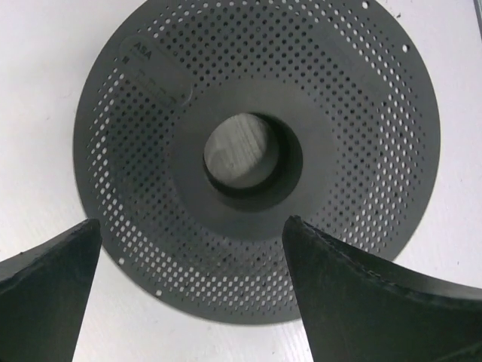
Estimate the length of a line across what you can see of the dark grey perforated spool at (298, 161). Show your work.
Actual size ≈ 19.5 cm
Edges: (74, 161), (437, 161)
Size in pixels = 437 - 74 = 363 px
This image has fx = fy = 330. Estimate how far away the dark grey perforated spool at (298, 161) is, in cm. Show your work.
Depth = focal length · actual size / size in pixels = 330 · 19.5 / 363 = 17.7 cm
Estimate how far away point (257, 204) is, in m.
0.19
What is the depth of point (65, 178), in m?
0.25
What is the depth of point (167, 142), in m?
0.18
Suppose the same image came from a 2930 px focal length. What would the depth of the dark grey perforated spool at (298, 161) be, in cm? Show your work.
Depth = focal length · actual size / size in pixels = 2930 · 19.5 / 363 = 157.4 cm
